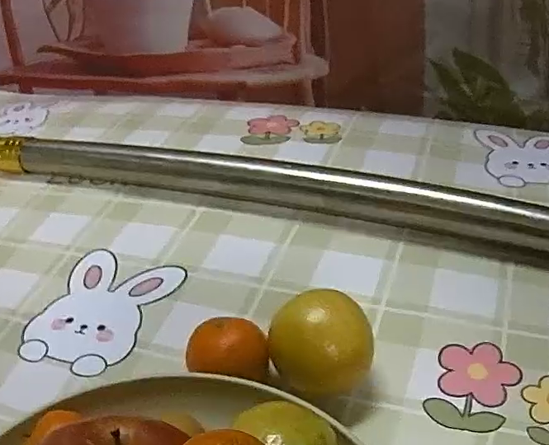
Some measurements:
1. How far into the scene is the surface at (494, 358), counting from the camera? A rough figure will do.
11 in
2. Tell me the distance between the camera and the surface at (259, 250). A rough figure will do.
14 in
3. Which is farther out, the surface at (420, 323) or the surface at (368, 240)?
The surface at (368, 240)
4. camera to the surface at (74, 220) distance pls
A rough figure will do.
16 in
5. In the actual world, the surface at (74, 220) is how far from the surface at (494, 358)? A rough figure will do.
11 in
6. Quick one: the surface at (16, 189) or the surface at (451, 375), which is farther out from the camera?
The surface at (16, 189)
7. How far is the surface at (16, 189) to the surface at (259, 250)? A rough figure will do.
8 in
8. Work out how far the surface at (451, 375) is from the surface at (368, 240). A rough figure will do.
4 in
